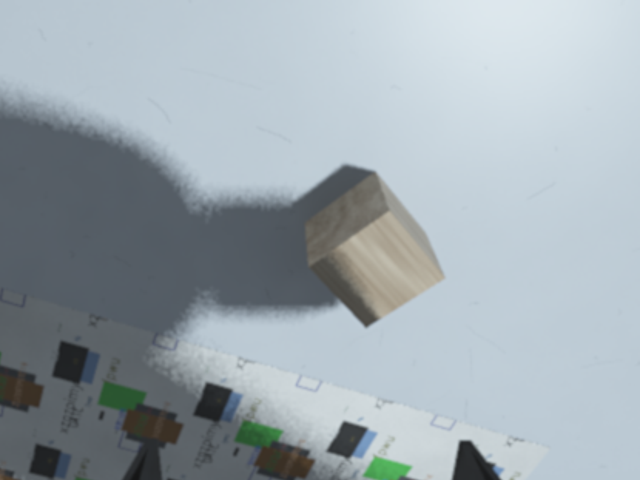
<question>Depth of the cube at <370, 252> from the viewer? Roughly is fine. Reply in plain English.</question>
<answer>About 17 centimeters from the camera.</answer>
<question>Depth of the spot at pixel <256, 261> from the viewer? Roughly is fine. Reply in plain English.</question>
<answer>About 19 centimeters from the camera.</answer>
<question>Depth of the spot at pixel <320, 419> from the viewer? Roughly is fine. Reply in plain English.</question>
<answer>About 23 centimeters from the camera.</answer>
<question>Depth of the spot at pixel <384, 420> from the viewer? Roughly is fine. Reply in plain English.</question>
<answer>About 23 centimeters from the camera.</answer>
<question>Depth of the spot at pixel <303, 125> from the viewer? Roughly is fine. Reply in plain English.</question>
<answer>About 17 centimeters from the camera.</answer>
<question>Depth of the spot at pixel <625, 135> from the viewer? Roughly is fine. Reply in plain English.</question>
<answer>About 18 centimeters from the camera.</answer>
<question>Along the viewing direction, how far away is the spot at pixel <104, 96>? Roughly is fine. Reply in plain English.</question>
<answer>The camera is 17 centimeters from the spot at pixel <104, 96>.</answer>
